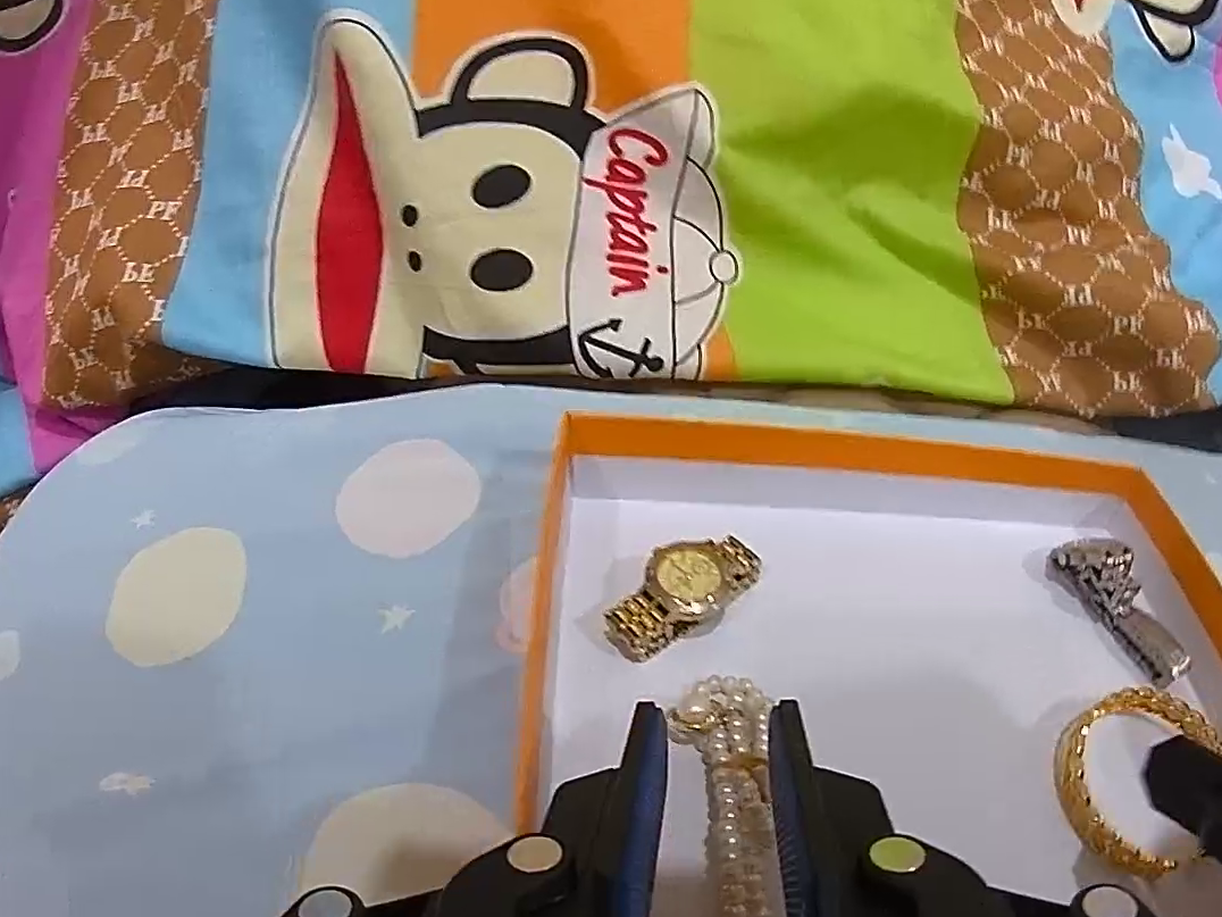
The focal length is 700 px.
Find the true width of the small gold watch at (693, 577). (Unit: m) roughly 0.022 m
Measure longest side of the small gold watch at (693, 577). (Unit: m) roughly 0.044 m
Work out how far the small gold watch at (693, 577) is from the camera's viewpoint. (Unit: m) roughly 0.180 m
